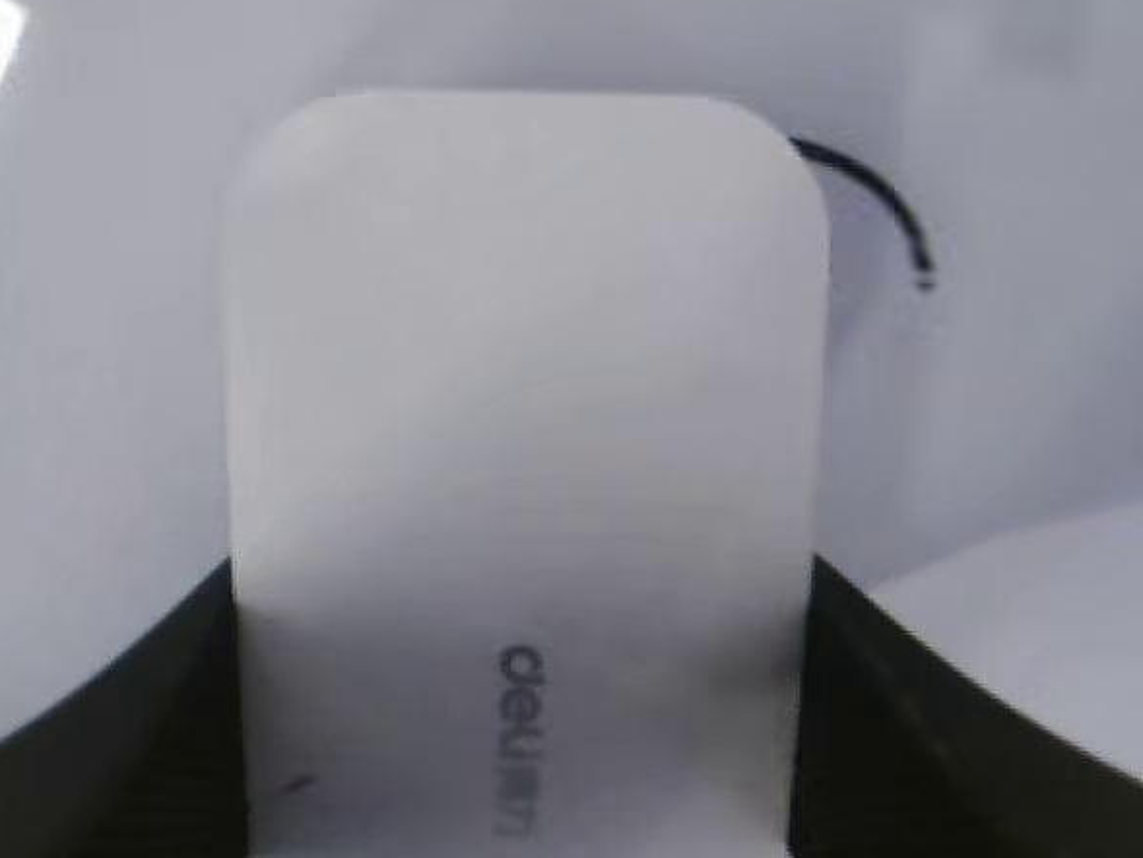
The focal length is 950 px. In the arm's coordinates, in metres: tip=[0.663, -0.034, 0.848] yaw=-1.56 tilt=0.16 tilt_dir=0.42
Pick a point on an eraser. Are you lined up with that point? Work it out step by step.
Eraser: at (524, 400)
Where the gripper would land: (517, 603)
Offset right in the picture ≈ 0.001 m
Offset up in the picture ≈ 0.033 m
Picture right, in the arm's axes = (cos(yaw), sin(yaw)) = (cos(-1.56), sin(-1.56)) = (0.011, -1.000)
Picture up, in the arm's axes = (-sin(yaw), cos(yaw)) = (1.000, 0.011)
Move = offset right × picture right + offset up × picture up = 0.001 × (0.011, -1.000) + 0.033 × (1.000, 0.011) = (0.033, -0.001) m
New position = tip + move = (0.663, -0.034) + (0.033, -0.001) = (0.696, -0.035) m
Length of the move = √(0.033² + (-0.001)²) = 0.033 m
Lined up (within 0.02 m)? 0.033 ≥ 0.02, so no
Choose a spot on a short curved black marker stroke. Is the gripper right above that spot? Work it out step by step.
Short curved black marker stroke: at (889, 197)
Where the gripper would land: (517, 603)
Offset right in the picture ≈ 0.050 m
Offset up in the picture ≈ 0.049 m
Picture right, in the arm's axes = (cos(yaw), sin(yaw)) = (cos(-1.56), sin(-1.56)) = (0.011, -1.000)
Picture up, in the arm's axes = (-sin(yaw), cos(yaw)) = (1.000, 0.011)
Move = offset right × picture right + offset up × picture up = 0.050 × (0.011, -1.000) + 0.049 × (1.000, 0.011) = (0.050, -0.049) m
New position = tip + move = (0.663, -0.034) + (0.050, -0.049) = (0.713, -0.083) m
Length of the move = √(0.050² + (-0.049)²) = 0.070 m
Lined up (within 0.02 m)? 0.070 ≥ 0.02, so no
